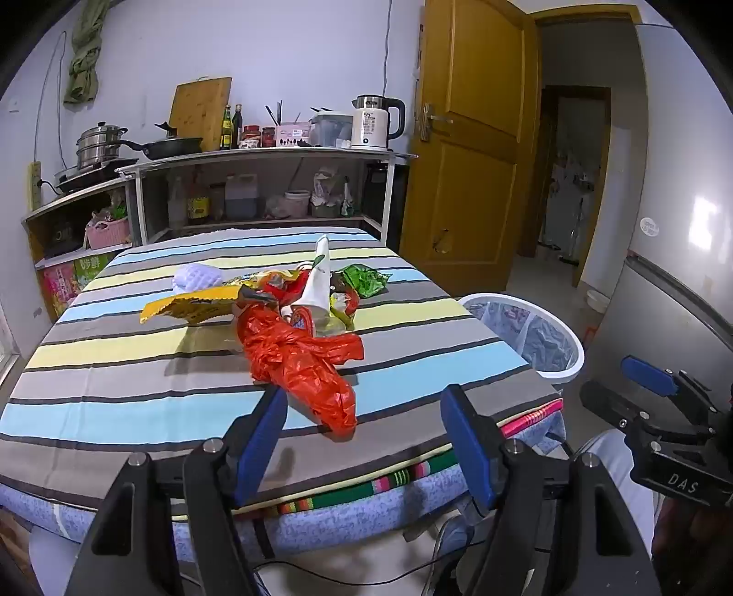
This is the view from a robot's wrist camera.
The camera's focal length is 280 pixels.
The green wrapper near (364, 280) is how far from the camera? Approx. 34.6 centimetres
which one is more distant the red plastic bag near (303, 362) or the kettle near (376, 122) The kettle
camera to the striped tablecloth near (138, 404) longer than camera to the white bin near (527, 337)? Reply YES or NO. NO
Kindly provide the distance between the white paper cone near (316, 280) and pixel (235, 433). Approx. 19.3 centimetres
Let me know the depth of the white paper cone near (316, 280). Approx. 25.9 centimetres
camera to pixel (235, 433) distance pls Approx. 7.9 centimetres
